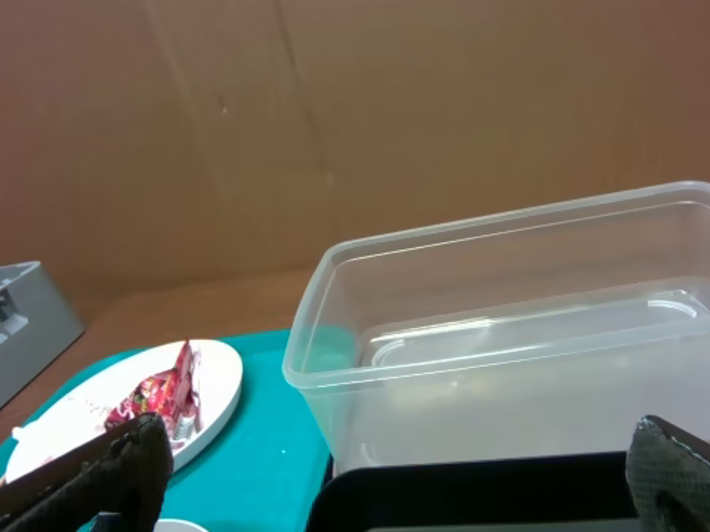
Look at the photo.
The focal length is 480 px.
Prompt: Is the spot at [687, 315] nearer than 70 cm to the camera or not?
A. Yes B. No
Response: A. Yes

Prompt: Less than 27 cm from the camera: is that where the spot at [394, 182] is?
A. No B. Yes
Response: A. No

Prompt: Depth estimate for the spot at [40, 501], please.
A. 6.6 cm B. 11.9 cm C. 21.3 cm D. 38.3 cm
Response: A. 6.6 cm

Prompt: What depth does the camera see the spot at [394, 432] at?
A. 27.5 cm B. 54.5 cm
Response: A. 27.5 cm

